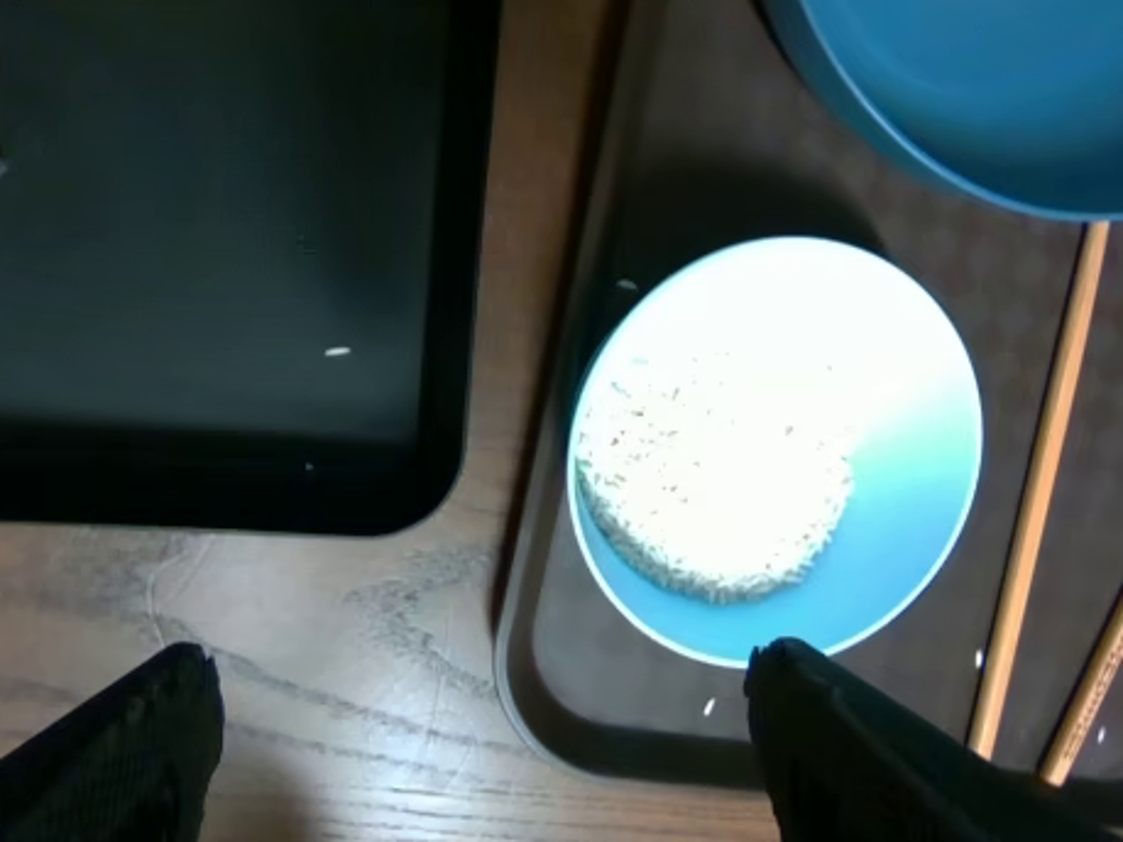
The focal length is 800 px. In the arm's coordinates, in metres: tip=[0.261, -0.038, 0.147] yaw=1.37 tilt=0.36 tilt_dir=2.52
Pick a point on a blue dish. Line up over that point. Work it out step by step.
Blue dish: pixel (1041, 79)
Spot straight below the gripper: (397, 448)
Offset right in the picture ≈ 0.209 m
Offset up in the picture ≈ 0.120 m
Picture right, in the arm's axes = (cos(yaw), sin(yaw)) = (cos(1.37), sin(1.37)) = (0.199, 0.980)
Picture up, in the arm's axes = (-sin(yaw), cos(yaw)) = (-0.980, 0.199)
Move = offset right × picture right + offset up × picture up = 0.209 × (0.199, 0.980) + 0.120 × (-0.980, 0.199) = (-0.076, 0.229) m
New position = tip + move = (0.261, -0.038) + (-0.076, 0.229) = (0.185, 0.191) m
Distance to move = √((-0.076)² + 0.229²) = 0.241 m
Lined up to begin with (within 0.02 m)? 0.241 ≥ 0.02, so no
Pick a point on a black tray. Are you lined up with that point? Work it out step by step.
Black tray: pixel (730, 165)
Spot straight below the gripper: (397, 448)
Offset right in the picture ≈ 0.103 m
Offset up in the picture ≈ 0.089 m
Picture right, in the arm's axes = (cos(yaw), sin(yaw)) = (cos(1.37), sin(1.37)) = (0.199, 0.980)
Picture up, in the arm's axes = (-sin(yaw), cos(yaw)) = (-0.980, 0.199)
Move = offset right × picture right + offset up × picture up = 0.103 × (0.199, 0.980) + 0.089 × (-0.980, 0.199) = (-0.067, 0.119) m
New position = tip + move = (0.261, -0.038) + (-0.067, 0.119) = (0.194, 0.081) m
Distance to move = √((-0.067)² + 0.119²) = 0.137 m
Lined up (within 0.02 m)? 0.137 ≥ 0.02, so no
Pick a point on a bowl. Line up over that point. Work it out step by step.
Bowl: pixel (801, 294)
Spot straight below the gripper: (397, 448)
Offset right in the picture ≈ 0.115 m
Offset up in the picture ≈ 0.049 m
Picture right, in the arm's axes = (cos(yaw), sin(yaw)) = (cos(1.37), sin(1.37)) = (0.199, 0.980)
Picture up, in the arm's axes = (-sin(yaw), cos(yaw)) = (-0.980, 0.199)
Move = offset right × picture right + offset up × picture up = 0.115 × (0.199, 0.980) + 0.049 × (-0.980, 0.199) = (-0.025, 0.122) m
New position = tip + move = (0.261, -0.038) + (-0.025, 0.122) = (0.236, 0.084) m
Distance to move = √((-0.025)² + 0.122²) = 0.125 m
Lined up to begin with (within 0.02 m)? 0.125 ≥ 0.02, so no
